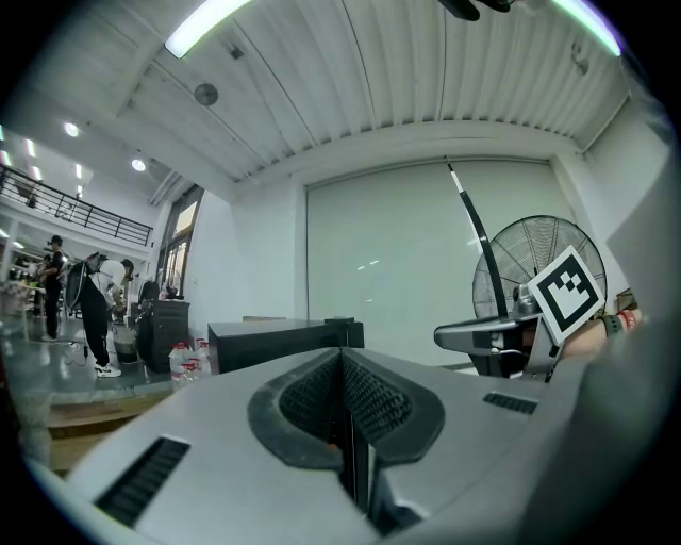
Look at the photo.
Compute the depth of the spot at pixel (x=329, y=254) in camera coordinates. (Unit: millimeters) Around 1928 millimeters.
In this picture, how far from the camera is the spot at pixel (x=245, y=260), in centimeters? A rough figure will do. Around 201 centimeters.
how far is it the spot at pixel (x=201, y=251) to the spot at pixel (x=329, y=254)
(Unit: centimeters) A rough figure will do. Around 256 centimeters.
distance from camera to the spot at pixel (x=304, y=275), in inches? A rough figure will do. Around 74 inches.
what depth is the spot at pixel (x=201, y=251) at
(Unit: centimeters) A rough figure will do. Around 249 centimeters.
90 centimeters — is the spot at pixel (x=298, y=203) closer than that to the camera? No.
